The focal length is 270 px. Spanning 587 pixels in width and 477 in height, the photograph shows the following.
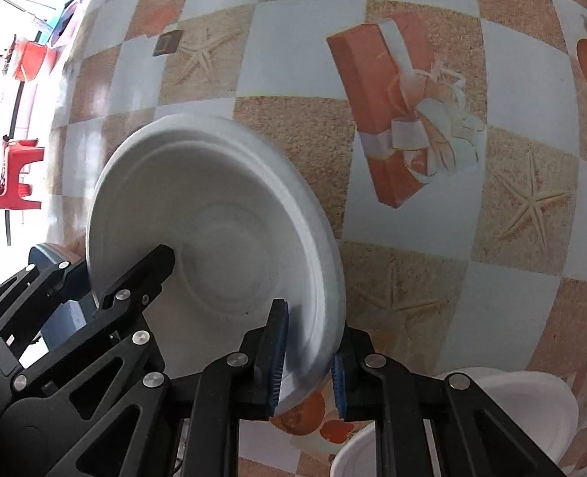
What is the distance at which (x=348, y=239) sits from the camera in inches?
5.32

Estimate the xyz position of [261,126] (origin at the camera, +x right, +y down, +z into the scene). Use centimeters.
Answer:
(-1.8, -6.0, 13.8)

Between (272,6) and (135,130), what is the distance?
125mm

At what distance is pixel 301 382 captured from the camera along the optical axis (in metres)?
0.092

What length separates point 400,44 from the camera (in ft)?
0.361

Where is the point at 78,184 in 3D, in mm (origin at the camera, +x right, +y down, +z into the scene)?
(-192, -47, 187)

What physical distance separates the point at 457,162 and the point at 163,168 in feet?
0.459

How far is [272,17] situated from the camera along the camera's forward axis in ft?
0.412

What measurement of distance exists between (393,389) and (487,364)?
0.111 m

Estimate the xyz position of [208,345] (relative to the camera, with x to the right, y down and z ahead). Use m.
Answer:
(-0.048, 0.060, 0.141)

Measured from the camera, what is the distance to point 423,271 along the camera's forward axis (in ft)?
0.417

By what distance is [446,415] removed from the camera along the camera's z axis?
0.057m

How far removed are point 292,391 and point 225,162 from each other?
0.310 ft

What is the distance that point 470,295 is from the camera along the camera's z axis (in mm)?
121

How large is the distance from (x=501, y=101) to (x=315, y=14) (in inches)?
4.47

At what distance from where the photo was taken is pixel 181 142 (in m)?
0.100

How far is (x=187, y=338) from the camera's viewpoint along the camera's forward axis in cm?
13.9

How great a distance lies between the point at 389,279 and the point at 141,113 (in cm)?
19.3
